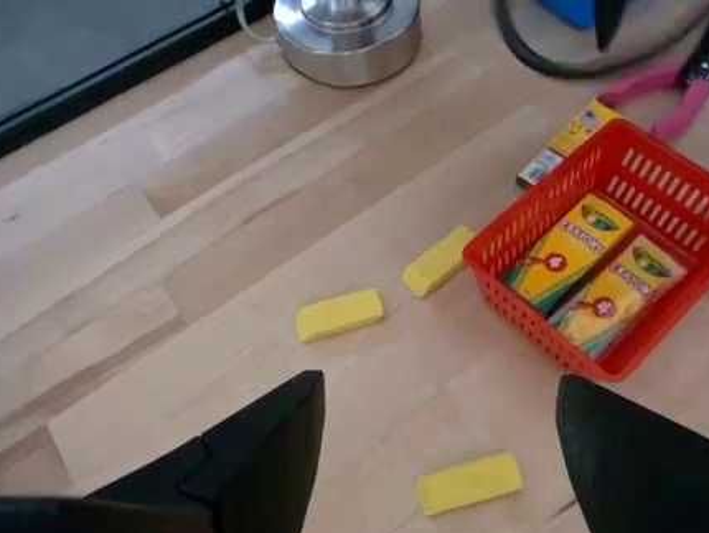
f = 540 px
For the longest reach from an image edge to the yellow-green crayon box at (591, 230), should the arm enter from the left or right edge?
Left.
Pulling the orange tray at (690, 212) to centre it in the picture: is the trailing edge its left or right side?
Right.
